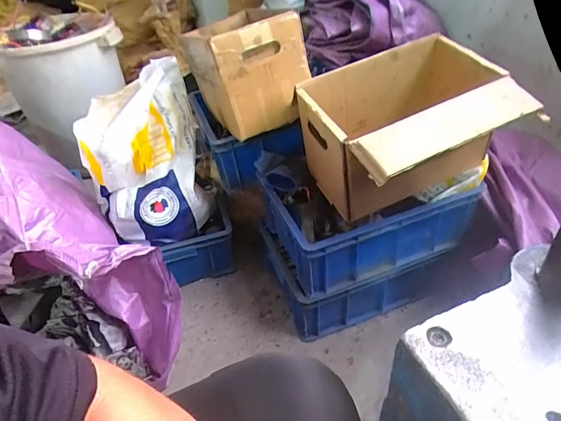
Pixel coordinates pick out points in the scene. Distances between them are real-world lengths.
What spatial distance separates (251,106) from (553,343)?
0.659m

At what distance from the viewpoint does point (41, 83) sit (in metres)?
1.193

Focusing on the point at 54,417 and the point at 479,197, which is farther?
the point at 479,197

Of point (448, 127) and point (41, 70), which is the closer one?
point (448, 127)

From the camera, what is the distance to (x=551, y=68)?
0.903 m

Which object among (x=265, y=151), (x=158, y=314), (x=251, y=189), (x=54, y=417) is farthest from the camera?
(x=251, y=189)

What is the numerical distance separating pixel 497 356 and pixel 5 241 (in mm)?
639

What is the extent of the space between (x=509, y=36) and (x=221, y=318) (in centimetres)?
96.1

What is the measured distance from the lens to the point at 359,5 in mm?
954

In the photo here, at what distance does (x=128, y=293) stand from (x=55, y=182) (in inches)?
11.15

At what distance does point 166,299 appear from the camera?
739 mm

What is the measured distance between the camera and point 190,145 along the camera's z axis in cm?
91.3

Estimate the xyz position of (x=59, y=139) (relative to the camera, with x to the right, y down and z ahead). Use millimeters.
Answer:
(-738, -236, 1332)

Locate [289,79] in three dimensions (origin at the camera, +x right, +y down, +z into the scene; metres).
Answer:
(0.018, -0.263, 0.801)

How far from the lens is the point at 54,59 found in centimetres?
111.6

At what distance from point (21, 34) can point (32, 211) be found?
925 millimetres

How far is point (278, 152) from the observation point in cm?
89.1

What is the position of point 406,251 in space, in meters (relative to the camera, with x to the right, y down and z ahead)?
(0.257, 0.084, 0.813)

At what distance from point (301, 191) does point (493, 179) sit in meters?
0.389

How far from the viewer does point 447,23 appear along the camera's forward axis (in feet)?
3.596

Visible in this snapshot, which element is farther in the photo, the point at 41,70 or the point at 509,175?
the point at 41,70

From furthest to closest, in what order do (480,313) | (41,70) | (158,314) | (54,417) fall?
(41,70) → (158,314) → (480,313) → (54,417)

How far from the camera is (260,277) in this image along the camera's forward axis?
1011 millimetres
